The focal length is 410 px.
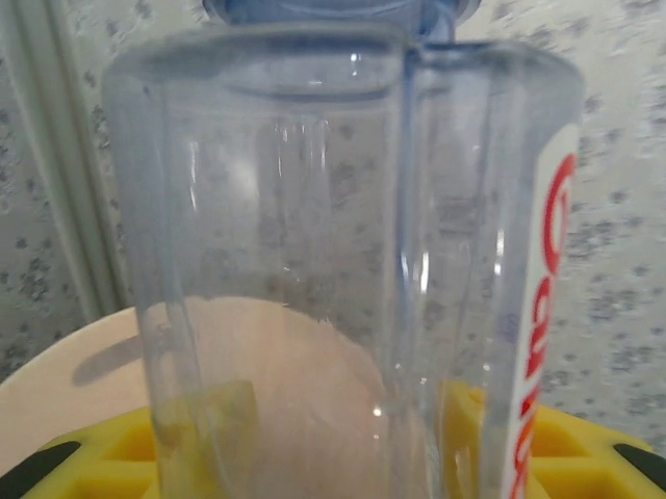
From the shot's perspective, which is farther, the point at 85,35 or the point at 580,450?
the point at 85,35

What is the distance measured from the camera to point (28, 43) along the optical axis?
1.033ft

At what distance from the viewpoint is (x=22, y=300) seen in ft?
1.276

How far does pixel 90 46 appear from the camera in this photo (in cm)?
33.6

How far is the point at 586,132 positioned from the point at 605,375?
300mm

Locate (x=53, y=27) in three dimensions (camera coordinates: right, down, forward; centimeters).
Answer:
(-22.6, -17.7, 32.1)

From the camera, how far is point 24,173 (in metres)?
0.355

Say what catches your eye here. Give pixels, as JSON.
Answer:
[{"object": "clear bottle", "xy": [342, 239]}]

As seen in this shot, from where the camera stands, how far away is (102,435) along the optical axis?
0.065 metres

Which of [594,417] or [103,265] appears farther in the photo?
[594,417]

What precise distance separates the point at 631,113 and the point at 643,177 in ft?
0.188

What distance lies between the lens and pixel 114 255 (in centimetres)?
47.0

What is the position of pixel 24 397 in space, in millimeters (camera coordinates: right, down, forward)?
(-195, 92, 252)

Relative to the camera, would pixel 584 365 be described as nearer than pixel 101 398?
No

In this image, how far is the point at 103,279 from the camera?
0.477 metres

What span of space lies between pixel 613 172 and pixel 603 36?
0.106m

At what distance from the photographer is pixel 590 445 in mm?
61

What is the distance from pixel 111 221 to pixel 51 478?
447 mm
